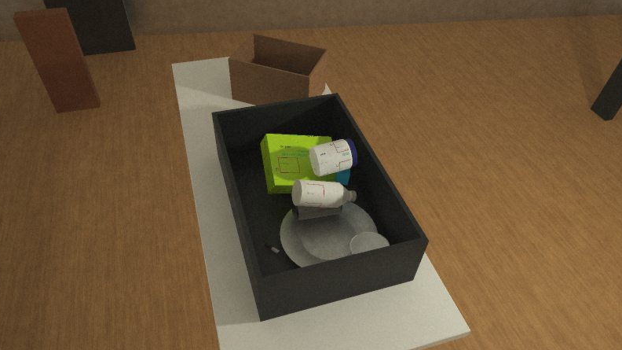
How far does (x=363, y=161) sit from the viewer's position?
4.097ft

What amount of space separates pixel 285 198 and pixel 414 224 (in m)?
0.414

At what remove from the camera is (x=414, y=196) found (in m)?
2.498

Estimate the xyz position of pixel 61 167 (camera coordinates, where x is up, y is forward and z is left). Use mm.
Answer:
(47, 2534, 1475)

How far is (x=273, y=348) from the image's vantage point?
3.171 ft

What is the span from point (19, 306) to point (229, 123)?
1.431 metres

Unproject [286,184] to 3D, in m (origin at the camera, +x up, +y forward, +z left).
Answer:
(-0.026, 1.176, 0.068)

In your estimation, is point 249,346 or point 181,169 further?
point 181,169

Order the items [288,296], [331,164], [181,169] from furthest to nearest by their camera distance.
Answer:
[181,169] > [331,164] > [288,296]

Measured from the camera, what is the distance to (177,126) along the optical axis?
9.330ft

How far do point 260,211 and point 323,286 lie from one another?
1.137 feet

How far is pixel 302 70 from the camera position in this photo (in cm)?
166.5

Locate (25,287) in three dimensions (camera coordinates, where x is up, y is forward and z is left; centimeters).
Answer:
(-52.2, 197.8, 132.8)

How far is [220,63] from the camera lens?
70.65 inches

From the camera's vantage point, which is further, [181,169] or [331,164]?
[181,169]

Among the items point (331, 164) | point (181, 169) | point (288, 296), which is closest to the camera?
point (288, 296)

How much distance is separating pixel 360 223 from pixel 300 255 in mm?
201

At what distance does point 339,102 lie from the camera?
1348 mm

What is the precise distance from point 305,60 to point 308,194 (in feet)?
2.346

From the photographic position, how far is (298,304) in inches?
39.74

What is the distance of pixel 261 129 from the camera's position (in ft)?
4.507

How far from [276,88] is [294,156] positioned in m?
0.388
